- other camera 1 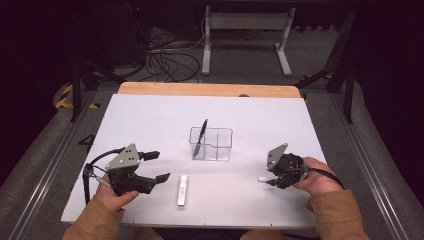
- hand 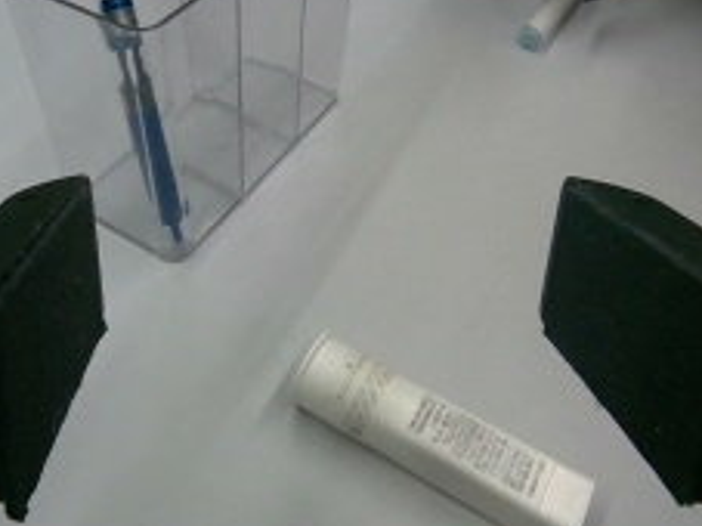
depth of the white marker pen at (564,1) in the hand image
Looks like 0.38 meters.
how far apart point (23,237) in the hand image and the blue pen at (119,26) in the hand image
approx 0.11 meters
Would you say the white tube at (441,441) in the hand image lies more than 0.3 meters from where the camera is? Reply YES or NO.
NO
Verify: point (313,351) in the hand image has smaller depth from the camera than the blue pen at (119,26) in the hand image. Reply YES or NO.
NO
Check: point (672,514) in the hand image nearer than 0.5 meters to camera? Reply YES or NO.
YES
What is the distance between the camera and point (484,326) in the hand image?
The depth is 0.25 meters.
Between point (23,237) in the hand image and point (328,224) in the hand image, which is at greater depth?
Point (328,224) in the hand image lies farther out.
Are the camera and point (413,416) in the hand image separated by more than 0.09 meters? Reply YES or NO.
YES
